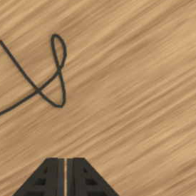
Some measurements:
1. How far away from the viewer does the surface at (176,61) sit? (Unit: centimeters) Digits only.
37.6
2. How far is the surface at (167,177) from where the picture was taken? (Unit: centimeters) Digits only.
42.1
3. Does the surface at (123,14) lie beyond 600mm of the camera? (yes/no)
no
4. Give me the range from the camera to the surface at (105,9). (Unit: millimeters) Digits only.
345
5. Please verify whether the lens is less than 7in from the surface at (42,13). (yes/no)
no
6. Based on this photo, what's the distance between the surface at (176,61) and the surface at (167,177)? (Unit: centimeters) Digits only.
16.2
